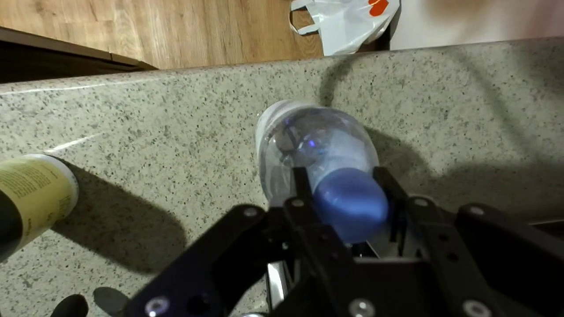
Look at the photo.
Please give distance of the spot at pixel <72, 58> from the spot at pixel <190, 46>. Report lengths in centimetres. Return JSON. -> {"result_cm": 51.6}
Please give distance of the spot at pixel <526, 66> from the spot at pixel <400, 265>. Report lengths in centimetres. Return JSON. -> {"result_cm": 45.0}
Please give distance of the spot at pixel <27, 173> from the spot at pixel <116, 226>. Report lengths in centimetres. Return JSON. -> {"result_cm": 11.6}
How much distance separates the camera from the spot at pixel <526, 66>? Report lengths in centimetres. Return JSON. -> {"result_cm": 41.6}
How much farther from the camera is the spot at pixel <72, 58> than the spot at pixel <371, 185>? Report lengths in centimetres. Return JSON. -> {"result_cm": 53.7}
